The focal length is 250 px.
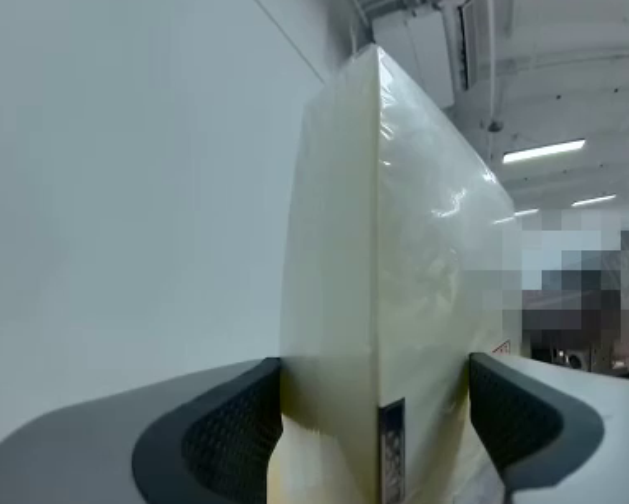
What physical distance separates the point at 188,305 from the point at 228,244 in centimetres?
16.3

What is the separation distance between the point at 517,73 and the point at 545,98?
3.137 ft

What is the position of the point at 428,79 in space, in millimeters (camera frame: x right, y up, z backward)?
(856, 1416, -1597)

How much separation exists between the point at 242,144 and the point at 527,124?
4233 mm

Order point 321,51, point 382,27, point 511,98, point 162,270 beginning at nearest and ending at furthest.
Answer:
point 162,270
point 321,51
point 382,27
point 511,98

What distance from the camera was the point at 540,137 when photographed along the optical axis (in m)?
2.749

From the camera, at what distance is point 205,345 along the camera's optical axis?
49.7 cm

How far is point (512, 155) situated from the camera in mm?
2374

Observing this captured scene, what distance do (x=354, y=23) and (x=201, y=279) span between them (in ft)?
6.017

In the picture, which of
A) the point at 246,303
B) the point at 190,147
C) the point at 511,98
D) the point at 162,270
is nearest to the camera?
the point at 162,270

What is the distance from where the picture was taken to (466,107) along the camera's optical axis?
2528mm

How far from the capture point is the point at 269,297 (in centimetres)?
67.5

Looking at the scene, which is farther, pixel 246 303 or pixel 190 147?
pixel 246 303

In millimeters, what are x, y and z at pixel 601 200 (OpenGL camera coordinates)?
(6361, 1122, -3147)

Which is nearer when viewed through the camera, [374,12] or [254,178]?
[254,178]

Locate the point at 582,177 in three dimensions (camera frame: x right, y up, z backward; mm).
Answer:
(5738, 1635, -3269)

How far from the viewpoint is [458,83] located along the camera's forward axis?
5.344 ft

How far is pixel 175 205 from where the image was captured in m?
0.481

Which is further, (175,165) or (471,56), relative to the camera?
(471,56)

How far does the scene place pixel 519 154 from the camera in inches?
91.07

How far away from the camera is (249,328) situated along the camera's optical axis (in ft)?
1.974

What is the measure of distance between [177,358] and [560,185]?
6.653 m

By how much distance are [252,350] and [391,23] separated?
197.8 cm
